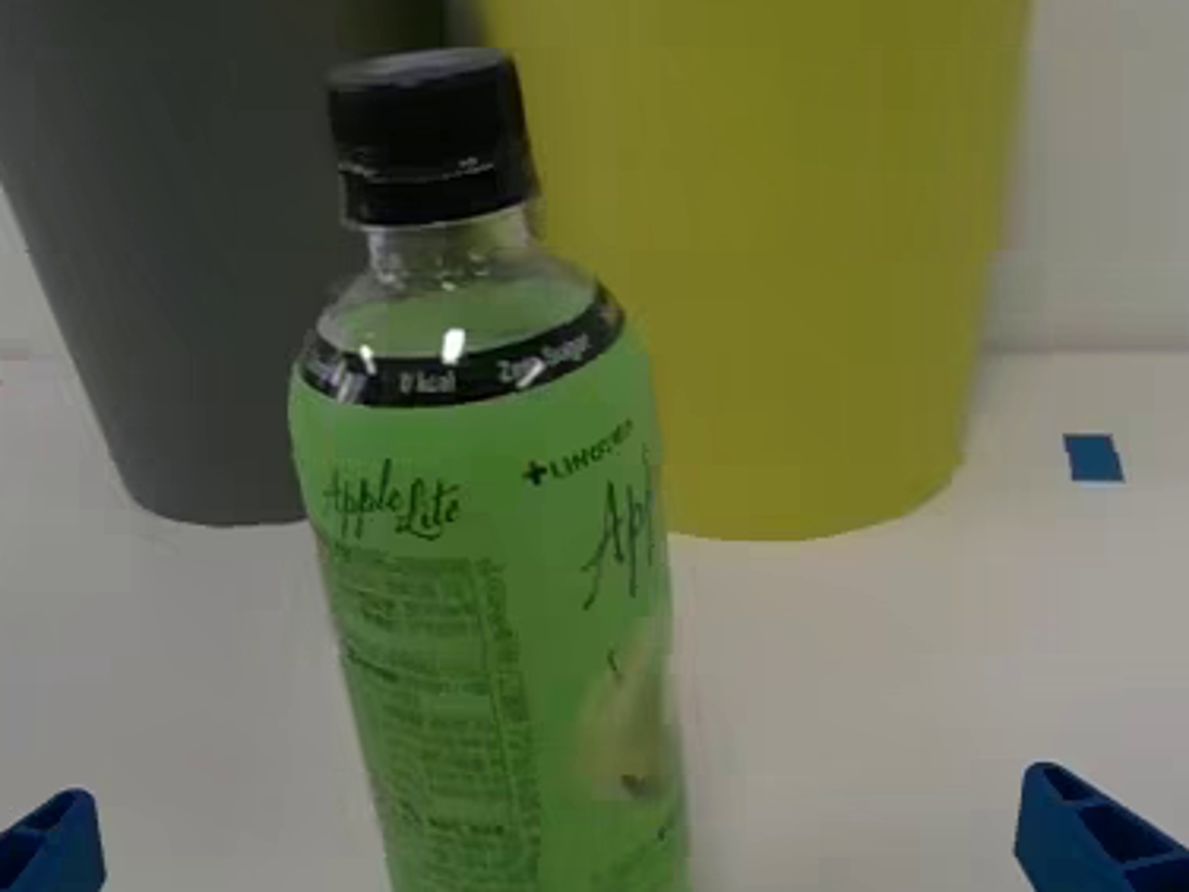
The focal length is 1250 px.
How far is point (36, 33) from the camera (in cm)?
39.8
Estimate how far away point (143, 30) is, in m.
0.39
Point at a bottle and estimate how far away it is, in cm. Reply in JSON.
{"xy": [479, 463], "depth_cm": 18.7}
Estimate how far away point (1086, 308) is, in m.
0.56
